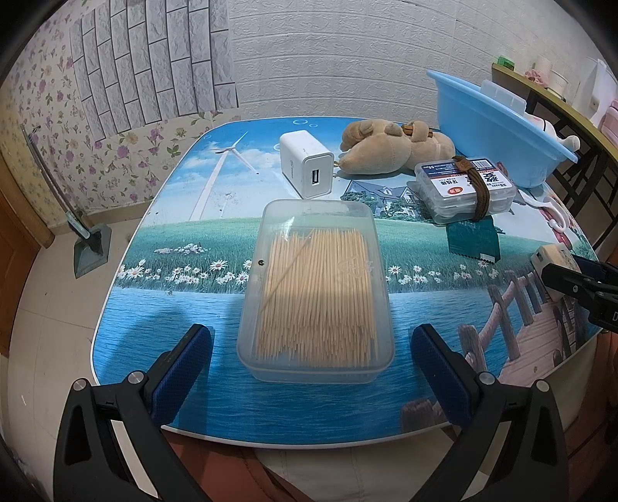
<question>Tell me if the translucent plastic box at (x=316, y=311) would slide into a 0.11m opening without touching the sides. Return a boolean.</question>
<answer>true</answer>
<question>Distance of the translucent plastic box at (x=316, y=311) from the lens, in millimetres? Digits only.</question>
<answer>112</answer>
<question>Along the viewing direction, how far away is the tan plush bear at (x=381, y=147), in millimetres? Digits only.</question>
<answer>167</answer>
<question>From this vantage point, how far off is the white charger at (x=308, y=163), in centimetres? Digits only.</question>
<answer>15.0</answer>
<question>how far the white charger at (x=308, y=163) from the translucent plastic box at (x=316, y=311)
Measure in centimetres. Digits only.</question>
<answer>9.7</answer>
